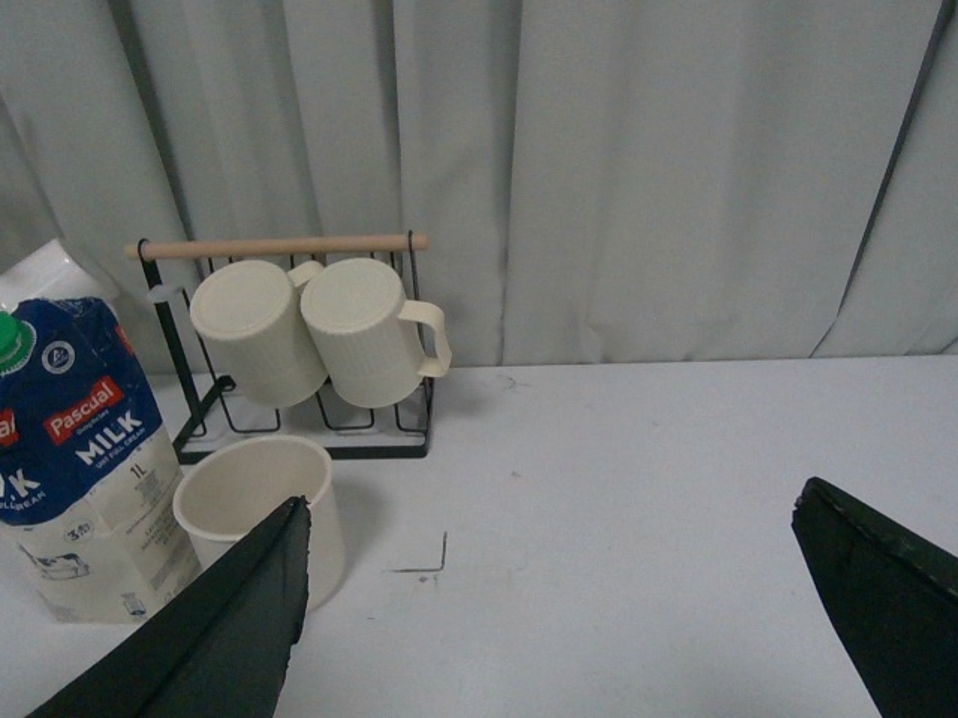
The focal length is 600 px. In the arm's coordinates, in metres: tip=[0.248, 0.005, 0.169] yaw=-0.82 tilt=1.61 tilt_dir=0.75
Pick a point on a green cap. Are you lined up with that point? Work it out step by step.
Green cap: pixel (18, 340)
Going straight down, the gripper lands: below the picture
Offset right in the picture: about -0.225 m
Offset up in the picture: about 0.171 m
Picture right, in the arm's axes = (cos(yaw), sin(yaw)) = (cos(-0.82), sin(-0.82)) = (0.682, -0.731)
Picture up, in the arm's axes = (-sin(yaw), cos(yaw)) = (0.731, 0.682)
Move = offset right * picture right + offset up * picture up = -0.225 * (0.682, -0.731) + 0.171 * (0.731, 0.682) = (-0.028, 0.281) m
Target = tip + move = (0.248, 0.005) + (-0.028, 0.281) = (0.220, 0.286) m
Length of the move = sqrt((-0.028)^2 + 0.281^2) = 0.282 m
Lined up (within 0.02 m)? 0.282 >= 0.02, so no
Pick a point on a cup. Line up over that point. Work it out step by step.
Cup: pixel (361, 317)
Going straight down, the gripper lands: below the picture
Offset right in the picture: about -0.094 m
Offset up in the picture: about 0.310 m
Picture right, in the arm's axes = (cos(yaw), sin(yaw)) = (cos(-0.82), sin(-0.82)) = (0.682, -0.731)
Picture up, in the arm's axes = (-sin(yaw), cos(yaw)) = (0.731, 0.682)
Move = offset right * picture right + offset up * picture up = -0.094 * (0.682, -0.731) + 0.310 * (0.731, 0.682) = (0.163, 0.280) m
Target = tip + move = (0.248, 0.005) + (0.163, 0.280) = (0.411, 0.285) m
Length of the move = sqrt(0.163^2 + 0.280^2) = 0.324 m
Lined up already (within 0.02 m)? 0.324 >= 0.02, so no
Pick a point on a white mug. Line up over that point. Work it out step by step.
White mug: pixel (244, 307)
Going straight down, the gripper lands: below the picture
Offset right in the picture: about -0.179 m
Offset up in the picture: about 0.317 m
Picture right, in the arm's axes = (cos(yaw), sin(yaw)) = (cos(-0.82), sin(-0.82)) = (0.682, -0.731)
Picture up, in the arm's axes = (-sin(yaw), cos(yaw)) = (0.731, 0.682)
Move = offset right * picture right + offset up * picture up = -0.179 * (0.682, -0.731) + 0.317 * (0.731, 0.682) = (0.110, 0.347) m
Target = tip + move = (0.248, 0.005) + (0.110, 0.347) = (0.358, 0.352) m
Length of the move = sqrt(0.110^2 + 0.347^2) = 0.364 m
Lined up already (within 0.02 m)? 0.364 >= 0.02, so no
